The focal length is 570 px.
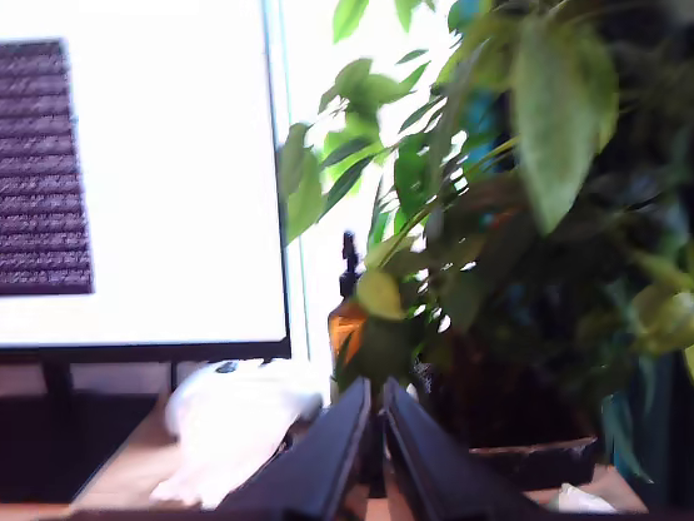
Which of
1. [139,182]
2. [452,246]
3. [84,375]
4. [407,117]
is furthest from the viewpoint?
[84,375]

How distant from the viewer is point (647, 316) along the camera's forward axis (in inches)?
15.08

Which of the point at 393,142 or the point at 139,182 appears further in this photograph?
the point at 393,142

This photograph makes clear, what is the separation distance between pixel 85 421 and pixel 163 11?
398 mm

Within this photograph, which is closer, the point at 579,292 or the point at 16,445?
the point at 579,292

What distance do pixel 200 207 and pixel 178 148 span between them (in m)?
0.047

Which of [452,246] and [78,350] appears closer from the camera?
[452,246]

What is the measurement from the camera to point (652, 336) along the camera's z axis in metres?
0.379

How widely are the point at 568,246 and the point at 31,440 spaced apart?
0.516 meters

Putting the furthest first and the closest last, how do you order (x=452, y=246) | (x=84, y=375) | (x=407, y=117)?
(x=84, y=375)
(x=407, y=117)
(x=452, y=246)

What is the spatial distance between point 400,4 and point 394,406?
481 mm

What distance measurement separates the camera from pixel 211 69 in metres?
0.431

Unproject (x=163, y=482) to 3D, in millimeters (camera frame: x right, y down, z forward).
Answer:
(-155, 188, 485)

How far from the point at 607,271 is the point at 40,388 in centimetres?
61.2

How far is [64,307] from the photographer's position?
0.471m

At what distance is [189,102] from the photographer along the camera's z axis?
436 millimetres

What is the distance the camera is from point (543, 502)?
42.9 centimetres

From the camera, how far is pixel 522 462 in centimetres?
43.0

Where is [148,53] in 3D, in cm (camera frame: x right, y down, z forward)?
(-14.7, -15.4, 43.4)

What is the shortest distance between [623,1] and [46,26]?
0.422 metres

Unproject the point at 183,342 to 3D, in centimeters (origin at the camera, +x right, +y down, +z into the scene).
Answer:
(-13.3, 6.7, 46.8)

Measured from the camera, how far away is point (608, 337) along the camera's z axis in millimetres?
412

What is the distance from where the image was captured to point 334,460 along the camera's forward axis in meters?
0.091
